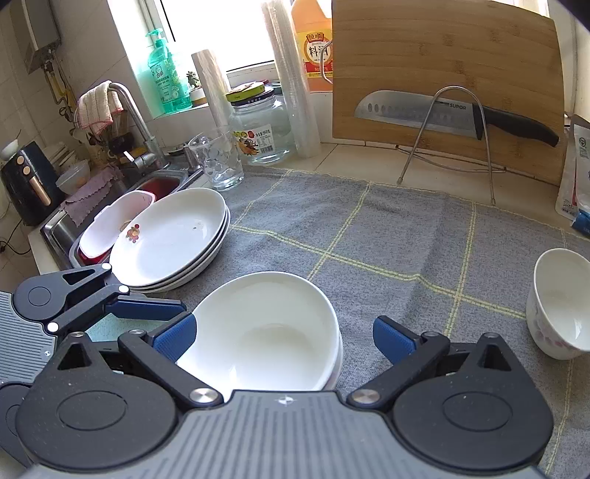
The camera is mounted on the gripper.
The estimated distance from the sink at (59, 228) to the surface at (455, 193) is 1.091 metres.
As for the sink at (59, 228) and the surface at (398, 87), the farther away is the sink at (59, 228).
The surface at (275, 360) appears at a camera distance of 0.155 metres.
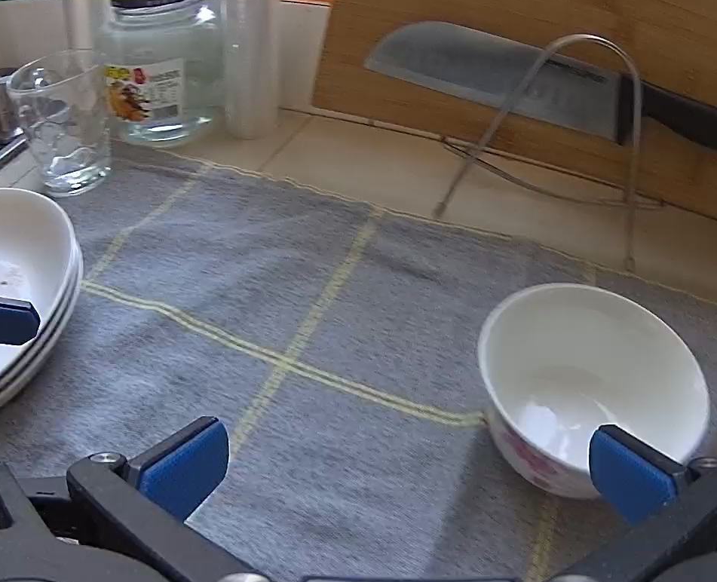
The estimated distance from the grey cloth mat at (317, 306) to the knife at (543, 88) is 0.206 metres.
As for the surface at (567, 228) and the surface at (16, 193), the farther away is the surface at (567, 228).
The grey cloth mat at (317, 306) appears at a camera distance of 0.329 metres.
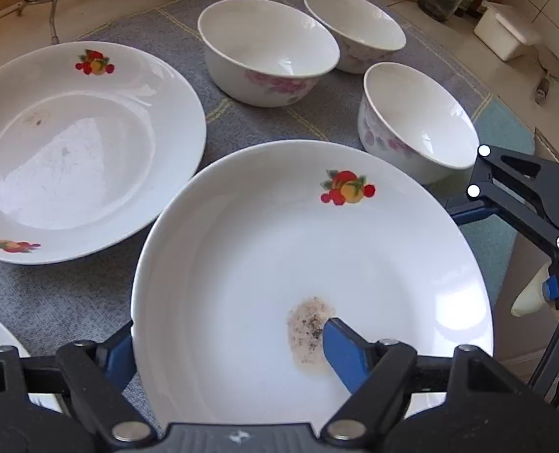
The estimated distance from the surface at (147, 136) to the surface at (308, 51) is 0.155 metres.
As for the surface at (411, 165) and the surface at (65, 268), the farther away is the surface at (411, 165).
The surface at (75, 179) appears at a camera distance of 0.208 metres.
